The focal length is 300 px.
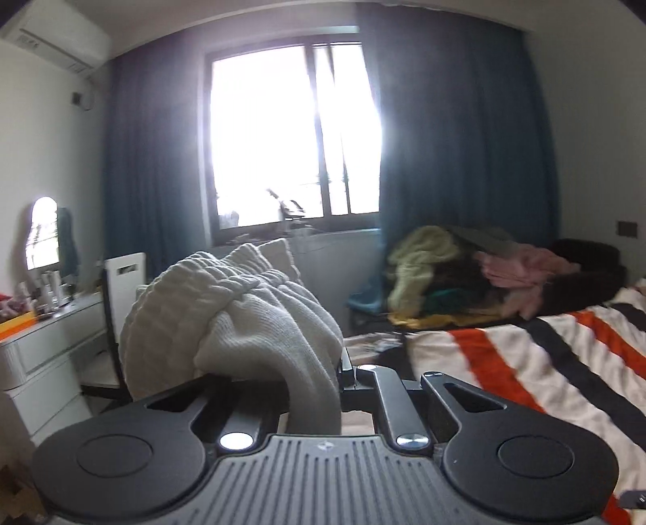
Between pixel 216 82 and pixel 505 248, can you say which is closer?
pixel 505 248

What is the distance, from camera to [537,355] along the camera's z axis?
547 mm

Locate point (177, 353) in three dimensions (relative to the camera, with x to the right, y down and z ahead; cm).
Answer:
(-5.0, 2.4, 8.8)

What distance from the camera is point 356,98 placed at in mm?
1733

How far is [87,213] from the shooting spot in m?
1.47

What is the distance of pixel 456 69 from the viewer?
150.7 cm

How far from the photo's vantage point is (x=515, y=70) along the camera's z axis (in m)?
1.49

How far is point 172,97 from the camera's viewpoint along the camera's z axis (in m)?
1.53

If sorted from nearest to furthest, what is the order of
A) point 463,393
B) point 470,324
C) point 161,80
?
point 463,393 < point 470,324 < point 161,80

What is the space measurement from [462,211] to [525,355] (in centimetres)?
132.0

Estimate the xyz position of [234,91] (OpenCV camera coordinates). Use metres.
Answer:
(-0.656, -1.312, 1.721)

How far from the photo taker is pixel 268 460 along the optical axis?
5.4 cm

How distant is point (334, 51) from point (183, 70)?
1.06 meters

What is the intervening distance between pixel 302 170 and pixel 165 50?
143.3 cm

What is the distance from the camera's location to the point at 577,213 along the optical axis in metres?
1.51

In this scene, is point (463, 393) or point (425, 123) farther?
point (425, 123)

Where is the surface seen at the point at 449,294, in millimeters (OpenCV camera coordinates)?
(536, 59, 1277)

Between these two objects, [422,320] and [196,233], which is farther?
[196,233]

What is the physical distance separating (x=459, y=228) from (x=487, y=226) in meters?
0.20

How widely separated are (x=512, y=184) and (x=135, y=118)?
8.426 ft

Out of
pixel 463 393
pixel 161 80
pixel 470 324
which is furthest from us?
pixel 161 80

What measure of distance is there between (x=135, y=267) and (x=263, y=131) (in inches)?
47.00

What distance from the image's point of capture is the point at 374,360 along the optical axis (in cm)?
63.3
